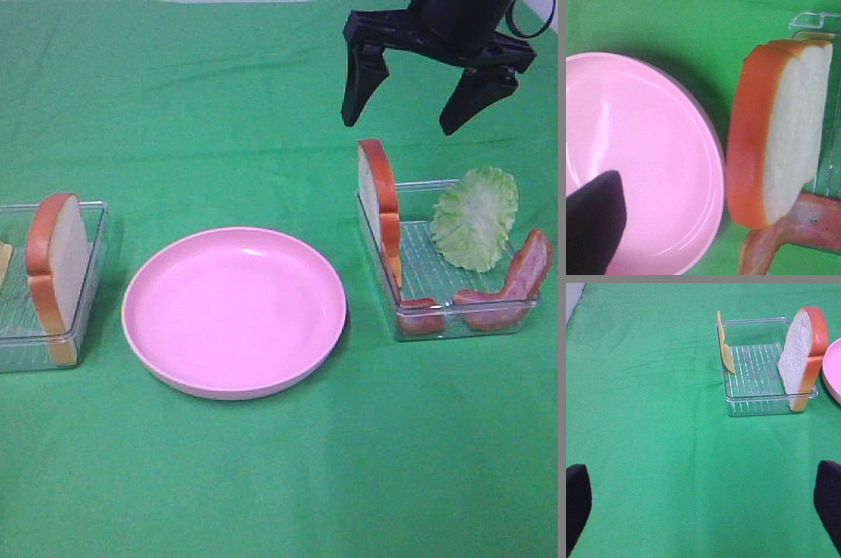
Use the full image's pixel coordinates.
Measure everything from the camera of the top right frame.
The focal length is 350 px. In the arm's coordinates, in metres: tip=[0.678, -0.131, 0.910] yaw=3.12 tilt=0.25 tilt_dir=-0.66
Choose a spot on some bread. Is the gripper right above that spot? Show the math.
Bread: at (784, 128)
Going straight down, the gripper lands at: (765, 155)
Gap right in the picture ≈ 0.005 m
Gap up in the picture ≈ 0.007 m
Picture right, in the arm's axes = (cos(yaw), sin(yaw)) = (cos(3.12), sin(3.12)) = (-1.000, 0.022)
Picture up, in the arm's axes = (-sin(yaw), cos(yaw)) = (-0.022, -1.000)
Move = gap right × picture right + gap up × picture up = 0.005 × (-1.000, 0.022) + 0.007 × (-0.022, -1.000) = (-0.005, -0.007) m
Target = tip + move = (0.678, -0.131) + (-0.005, -0.007) = (0.673, -0.138) m
Length of the move = √((-0.005)² + (-0.007)²) = 0.009 m
Lined up (within 0.02 m)? 0.009 < 0.02, so yes
